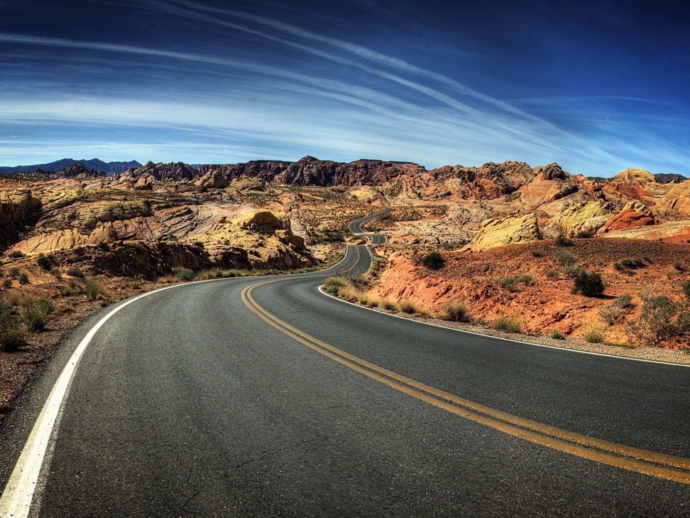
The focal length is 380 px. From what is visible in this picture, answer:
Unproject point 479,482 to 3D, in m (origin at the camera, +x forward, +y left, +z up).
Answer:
(2.75, -0.98, -1.63)

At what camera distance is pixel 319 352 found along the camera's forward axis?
636 centimetres

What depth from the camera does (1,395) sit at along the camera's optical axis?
4663mm

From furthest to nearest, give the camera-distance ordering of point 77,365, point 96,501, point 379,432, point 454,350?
point 454,350 → point 77,365 → point 379,432 → point 96,501

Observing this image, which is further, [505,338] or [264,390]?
[505,338]

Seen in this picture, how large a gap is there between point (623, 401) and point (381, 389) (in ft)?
8.96

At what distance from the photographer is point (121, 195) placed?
163ft

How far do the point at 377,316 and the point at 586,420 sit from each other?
24.4 feet

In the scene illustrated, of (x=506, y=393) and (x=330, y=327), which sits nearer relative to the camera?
(x=506, y=393)

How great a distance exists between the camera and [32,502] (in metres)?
2.65

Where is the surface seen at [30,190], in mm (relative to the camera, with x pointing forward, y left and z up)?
(41564, 33259, 7190)

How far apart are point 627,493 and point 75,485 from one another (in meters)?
3.89

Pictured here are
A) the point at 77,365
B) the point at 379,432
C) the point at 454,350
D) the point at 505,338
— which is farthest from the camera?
the point at 505,338

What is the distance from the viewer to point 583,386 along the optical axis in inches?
189

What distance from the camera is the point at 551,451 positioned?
3.13 metres

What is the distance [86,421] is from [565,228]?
3659cm

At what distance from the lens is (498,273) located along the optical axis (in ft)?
60.0

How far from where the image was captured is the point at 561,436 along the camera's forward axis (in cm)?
338

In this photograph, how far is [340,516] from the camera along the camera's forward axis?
95.5 inches

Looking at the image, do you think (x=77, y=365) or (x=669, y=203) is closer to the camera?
(x=77, y=365)

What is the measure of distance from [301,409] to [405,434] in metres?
1.17

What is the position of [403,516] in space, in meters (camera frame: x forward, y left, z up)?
(2.40, -0.37, -1.63)

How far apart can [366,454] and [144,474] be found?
1.71 metres
